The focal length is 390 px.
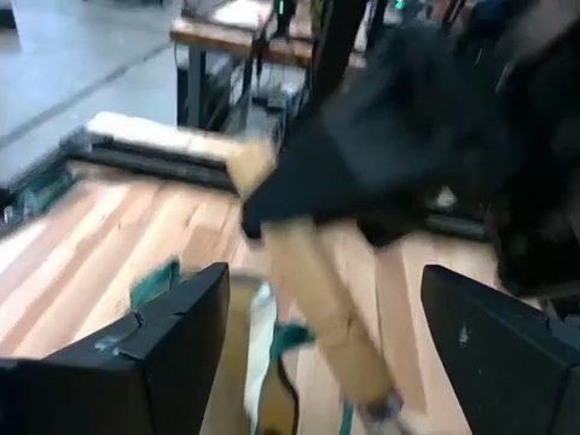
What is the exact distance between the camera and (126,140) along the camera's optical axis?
690 mm

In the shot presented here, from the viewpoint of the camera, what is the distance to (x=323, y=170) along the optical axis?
0.126 m

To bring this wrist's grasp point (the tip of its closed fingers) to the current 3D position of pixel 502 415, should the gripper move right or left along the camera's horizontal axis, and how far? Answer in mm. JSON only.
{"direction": "right", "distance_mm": 29}

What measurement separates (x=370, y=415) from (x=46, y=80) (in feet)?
11.595

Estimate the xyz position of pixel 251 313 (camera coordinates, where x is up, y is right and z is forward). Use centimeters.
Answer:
(-6.9, -2.7, 27.9)

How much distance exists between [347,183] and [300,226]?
21 mm

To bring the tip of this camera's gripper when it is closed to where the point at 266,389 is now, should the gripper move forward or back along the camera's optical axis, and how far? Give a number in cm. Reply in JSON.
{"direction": "forward", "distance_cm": 11.7}

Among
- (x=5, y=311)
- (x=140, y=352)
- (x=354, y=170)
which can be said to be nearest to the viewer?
(x=140, y=352)

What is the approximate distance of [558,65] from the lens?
0.109 metres

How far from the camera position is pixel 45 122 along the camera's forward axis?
242.2cm

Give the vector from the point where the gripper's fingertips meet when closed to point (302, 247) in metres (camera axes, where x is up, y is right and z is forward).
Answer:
(0.010, -0.006, 0.019)

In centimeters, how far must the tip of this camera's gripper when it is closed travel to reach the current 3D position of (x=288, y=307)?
36.5

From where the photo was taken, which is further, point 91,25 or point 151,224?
point 91,25

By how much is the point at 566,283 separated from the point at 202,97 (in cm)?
174.9

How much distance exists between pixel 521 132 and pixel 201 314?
105 mm

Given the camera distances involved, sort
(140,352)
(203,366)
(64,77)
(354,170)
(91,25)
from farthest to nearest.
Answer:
(91,25)
(64,77)
(354,170)
(203,366)
(140,352)

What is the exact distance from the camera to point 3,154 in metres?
2.074

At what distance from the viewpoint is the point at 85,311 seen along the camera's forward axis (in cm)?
41.4

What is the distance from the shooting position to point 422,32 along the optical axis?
119 mm

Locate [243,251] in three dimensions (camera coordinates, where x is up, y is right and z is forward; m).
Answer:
(-0.047, -0.063, 0.530)

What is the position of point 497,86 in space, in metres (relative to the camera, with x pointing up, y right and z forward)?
(0.039, 0.061, 0.115)

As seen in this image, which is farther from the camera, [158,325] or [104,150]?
[104,150]

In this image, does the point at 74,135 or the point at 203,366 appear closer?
the point at 203,366

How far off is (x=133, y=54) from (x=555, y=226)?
4.112 m

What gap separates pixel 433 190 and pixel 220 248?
1.412 ft

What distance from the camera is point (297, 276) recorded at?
5.01 inches

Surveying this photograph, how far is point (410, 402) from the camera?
38.8 cm
